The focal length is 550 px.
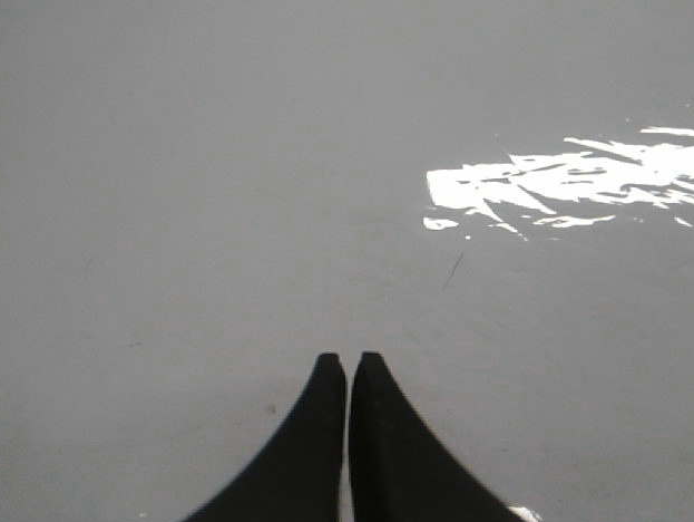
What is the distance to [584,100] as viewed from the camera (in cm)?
23.8

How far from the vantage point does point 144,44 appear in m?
0.276

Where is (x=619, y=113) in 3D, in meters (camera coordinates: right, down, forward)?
(0.117, -0.063, 0.234)

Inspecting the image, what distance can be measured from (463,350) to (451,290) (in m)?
0.024

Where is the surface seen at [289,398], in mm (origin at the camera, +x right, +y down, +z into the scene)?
(-21, 50, 204)

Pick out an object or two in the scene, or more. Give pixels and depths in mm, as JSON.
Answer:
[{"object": "large glossy white whiteboard", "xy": [214, 192], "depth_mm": 240}]

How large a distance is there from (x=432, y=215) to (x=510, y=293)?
0.044 m

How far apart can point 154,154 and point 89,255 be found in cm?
5.3

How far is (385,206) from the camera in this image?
23.0 centimetres

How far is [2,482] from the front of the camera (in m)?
0.204

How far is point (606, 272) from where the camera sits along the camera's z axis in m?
0.210

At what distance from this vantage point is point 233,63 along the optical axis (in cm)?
26.5

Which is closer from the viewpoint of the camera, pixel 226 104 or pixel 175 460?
pixel 175 460

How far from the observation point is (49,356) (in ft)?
0.724

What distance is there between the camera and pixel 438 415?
0.197 metres

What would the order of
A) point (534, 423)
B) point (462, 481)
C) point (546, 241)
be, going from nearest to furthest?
point (462, 481)
point (534, 423)
point (546, 241)

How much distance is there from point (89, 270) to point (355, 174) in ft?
0.391

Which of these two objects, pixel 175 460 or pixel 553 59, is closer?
pixel 175 460
